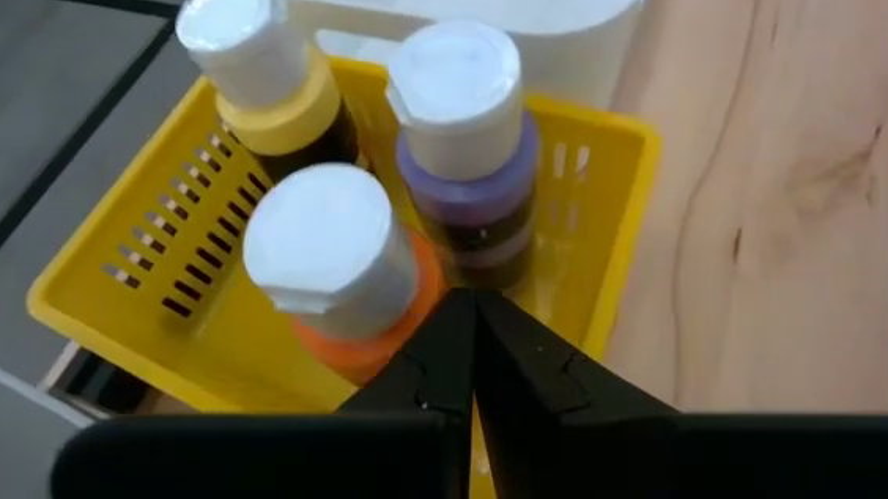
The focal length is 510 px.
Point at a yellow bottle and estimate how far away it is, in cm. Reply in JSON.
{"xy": [281, 107], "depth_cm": 13.4}
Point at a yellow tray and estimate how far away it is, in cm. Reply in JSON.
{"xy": [145, 292], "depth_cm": 17.3}
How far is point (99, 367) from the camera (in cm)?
17.4
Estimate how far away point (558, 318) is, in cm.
17.0
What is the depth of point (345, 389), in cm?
17.2
